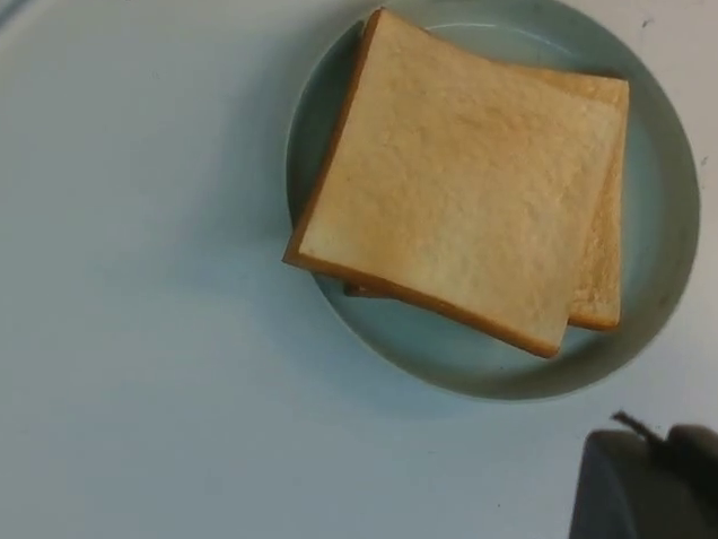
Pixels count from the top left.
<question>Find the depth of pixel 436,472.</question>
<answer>Depth: 0.437 meters.</answer>
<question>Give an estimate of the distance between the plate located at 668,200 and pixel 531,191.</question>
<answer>Estimated: 0.073 meters.</answer>
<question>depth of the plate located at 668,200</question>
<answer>The depth is 0.459 meters.</answer>
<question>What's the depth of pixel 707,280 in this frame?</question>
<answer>I'd estimate 0.495 meters.</answer>
